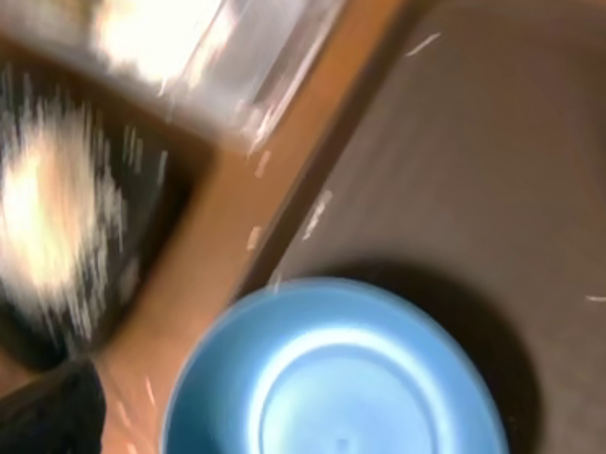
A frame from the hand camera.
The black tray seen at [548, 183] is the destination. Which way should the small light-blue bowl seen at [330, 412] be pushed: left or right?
right
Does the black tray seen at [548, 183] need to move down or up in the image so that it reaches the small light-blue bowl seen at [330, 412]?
down
